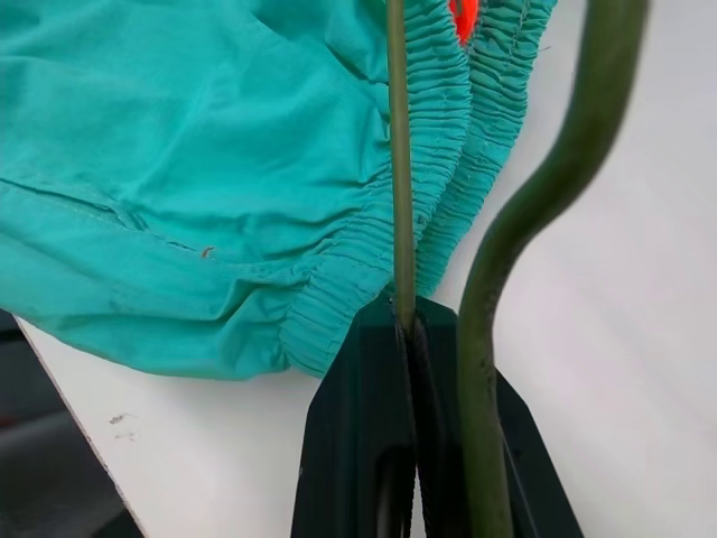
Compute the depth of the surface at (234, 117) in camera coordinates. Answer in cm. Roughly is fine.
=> The camera is 14 cm from the surface at (234, 117).
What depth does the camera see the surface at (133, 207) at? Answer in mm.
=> Roughly 131 mm.
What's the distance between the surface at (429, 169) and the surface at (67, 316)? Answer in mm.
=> About 99 mm apart.
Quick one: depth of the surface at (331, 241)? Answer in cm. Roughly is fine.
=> Roughly 12 cm from the viewpoint.
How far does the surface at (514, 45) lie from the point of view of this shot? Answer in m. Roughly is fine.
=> I'd estimate 0.13 m.
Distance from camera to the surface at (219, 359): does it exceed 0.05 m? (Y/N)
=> Y.
